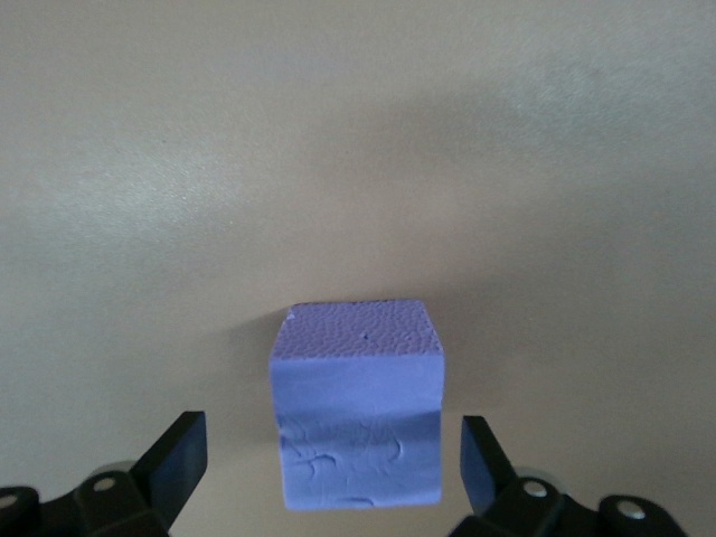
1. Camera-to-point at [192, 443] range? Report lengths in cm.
About 13.9 cm
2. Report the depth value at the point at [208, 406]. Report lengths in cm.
About 20.9 cm
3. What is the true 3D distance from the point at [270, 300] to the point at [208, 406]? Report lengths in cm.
About 6.3 cm
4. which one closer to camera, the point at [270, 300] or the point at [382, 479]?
The point at [382, 479]
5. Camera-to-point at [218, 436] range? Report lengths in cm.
About 21.3 cm
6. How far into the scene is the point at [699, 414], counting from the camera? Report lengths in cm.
About 21.1 cm
